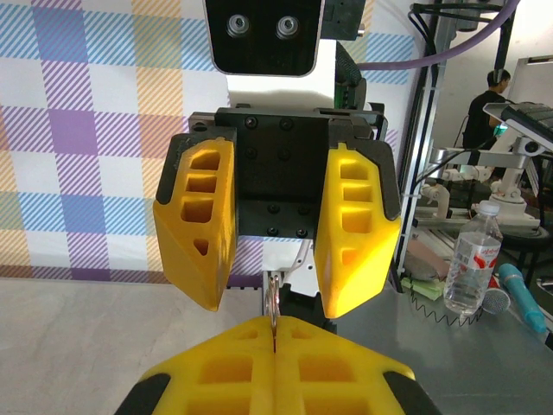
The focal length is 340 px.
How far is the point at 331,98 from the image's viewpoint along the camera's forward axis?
0.530 feet

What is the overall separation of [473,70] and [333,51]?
3.97m

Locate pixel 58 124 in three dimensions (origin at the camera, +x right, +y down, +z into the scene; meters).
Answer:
(-0.427, -0.168, 0.673)

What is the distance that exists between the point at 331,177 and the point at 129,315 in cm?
59.5

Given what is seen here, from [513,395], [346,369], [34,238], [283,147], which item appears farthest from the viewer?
[34,238]

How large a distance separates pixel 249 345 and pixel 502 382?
0.61 m

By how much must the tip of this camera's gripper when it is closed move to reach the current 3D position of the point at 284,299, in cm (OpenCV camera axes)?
(1.6, 8.1, 34.1)

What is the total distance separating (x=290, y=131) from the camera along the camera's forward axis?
153mm

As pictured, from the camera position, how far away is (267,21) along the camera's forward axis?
12.1 centimetres

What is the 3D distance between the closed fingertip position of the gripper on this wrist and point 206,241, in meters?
0.04

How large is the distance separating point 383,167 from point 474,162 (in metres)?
0.68

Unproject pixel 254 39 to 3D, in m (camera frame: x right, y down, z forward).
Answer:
(-0.006, -0.063, 0.126)

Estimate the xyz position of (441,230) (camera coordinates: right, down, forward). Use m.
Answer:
(0.569, 0.072, 1.127)

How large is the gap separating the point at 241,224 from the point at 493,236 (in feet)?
2.01

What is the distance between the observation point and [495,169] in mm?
1192

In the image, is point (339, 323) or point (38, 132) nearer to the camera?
point (339, 323)

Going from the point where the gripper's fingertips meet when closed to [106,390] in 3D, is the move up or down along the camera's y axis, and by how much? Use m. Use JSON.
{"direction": "down", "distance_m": 0.213}

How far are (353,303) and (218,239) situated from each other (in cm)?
4.8

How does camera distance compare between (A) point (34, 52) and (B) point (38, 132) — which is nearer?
(A) point (34, 52)

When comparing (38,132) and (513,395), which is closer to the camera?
(513,395)

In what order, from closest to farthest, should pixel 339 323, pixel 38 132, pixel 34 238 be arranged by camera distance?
1. pixel 339 323
2. pixel 38 132
3. pixel 34 238

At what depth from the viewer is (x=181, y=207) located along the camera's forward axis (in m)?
0.12

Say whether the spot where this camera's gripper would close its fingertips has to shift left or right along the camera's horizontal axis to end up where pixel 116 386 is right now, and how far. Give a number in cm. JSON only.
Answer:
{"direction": "left", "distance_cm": 21.5}

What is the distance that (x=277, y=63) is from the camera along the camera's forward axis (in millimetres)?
133

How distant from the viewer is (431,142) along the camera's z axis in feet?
2.22

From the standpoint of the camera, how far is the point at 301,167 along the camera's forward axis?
0.16m

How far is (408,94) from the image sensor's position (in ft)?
2.19
